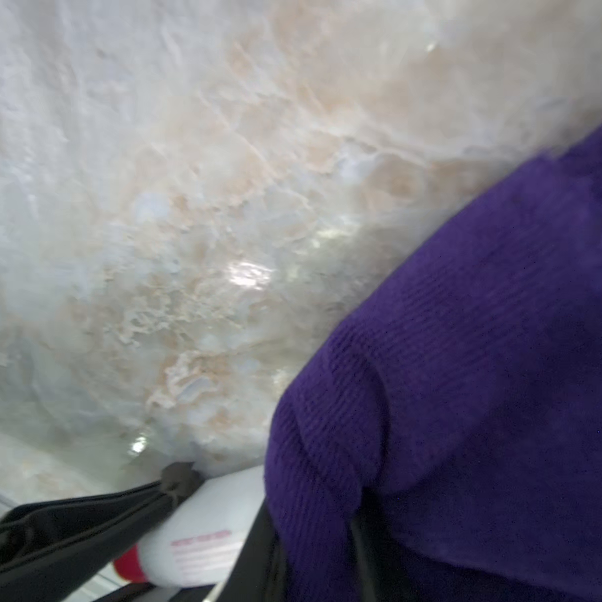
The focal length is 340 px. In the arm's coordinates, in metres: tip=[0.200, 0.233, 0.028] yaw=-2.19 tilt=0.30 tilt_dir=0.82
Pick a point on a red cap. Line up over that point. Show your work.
Red cap: at (128, 567)
Spot straight below the gripper: (347, 440)
Error right in the image ~ -0.080 m
Error up in the image ~ -0.060 m
Image right, in the arm's axes = (cos(yaw), sin(yaw)) = (cos(-2.19), sin(-2.19)) = (-0.580, -0.814)
Image up, in the arm's axes = (-sin(yaw), cos(yaw)) = (0.814, -0.580)
Move = error right * image right + error up * image up = -0.080 * (-0.580, -0.814) + (-0.060) * (0.814, -0.580) = (-0.002, 0.100) m
Goal = tip + move = (0.200, 0.233) + (-0.002, 0.100) = (0.198, 0.333) m
Distance to move = sqrt((-0.002)**2 + 0.100**2) = 0.100 m
Lined up already (within 0.02 m)? 0.100 >= 0.02, so no
